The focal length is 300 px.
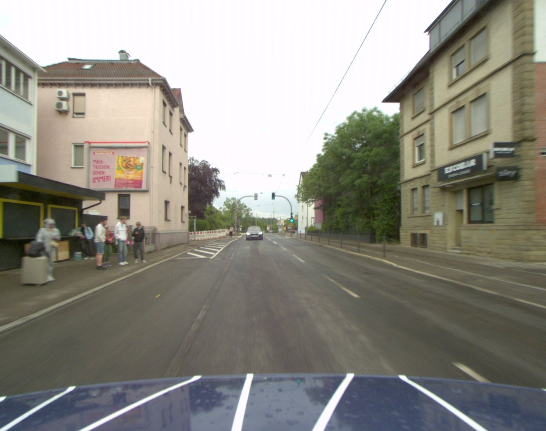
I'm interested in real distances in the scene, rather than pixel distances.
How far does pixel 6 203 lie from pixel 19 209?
0.60 metres

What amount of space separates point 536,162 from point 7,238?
1862 centimetres

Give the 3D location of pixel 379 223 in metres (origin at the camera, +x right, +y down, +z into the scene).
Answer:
(8.13, 0.64, 23.89)

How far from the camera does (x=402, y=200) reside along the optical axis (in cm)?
2178

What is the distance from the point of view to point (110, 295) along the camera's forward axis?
23.3ft

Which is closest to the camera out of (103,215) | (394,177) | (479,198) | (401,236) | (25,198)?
(25,198)

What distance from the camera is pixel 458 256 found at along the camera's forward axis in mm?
15046

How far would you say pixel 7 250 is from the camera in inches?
343

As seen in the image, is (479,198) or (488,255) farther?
(479,198)

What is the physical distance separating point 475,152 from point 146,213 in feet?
57.5

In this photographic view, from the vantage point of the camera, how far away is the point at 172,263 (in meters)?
13.0

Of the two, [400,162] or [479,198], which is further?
[400,162]

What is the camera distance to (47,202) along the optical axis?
34.8 ft

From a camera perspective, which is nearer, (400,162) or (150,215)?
(150,215)

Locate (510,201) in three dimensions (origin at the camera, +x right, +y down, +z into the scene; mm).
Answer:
(9197, -498, 12470)

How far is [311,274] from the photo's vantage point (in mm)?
9753

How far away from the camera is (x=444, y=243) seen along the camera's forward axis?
16.3 meters

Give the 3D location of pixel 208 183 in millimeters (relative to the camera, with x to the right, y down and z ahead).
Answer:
(-8902, -4242, 39683)

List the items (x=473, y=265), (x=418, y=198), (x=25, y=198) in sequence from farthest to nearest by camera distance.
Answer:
(x=418, y=198) → (x=473, y=265) → (x=25, y=198)

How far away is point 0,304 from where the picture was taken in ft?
19.3

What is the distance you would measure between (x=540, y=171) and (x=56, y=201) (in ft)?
60.6

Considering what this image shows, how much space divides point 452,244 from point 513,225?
388 centimetres

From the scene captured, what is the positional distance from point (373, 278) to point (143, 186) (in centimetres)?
1437
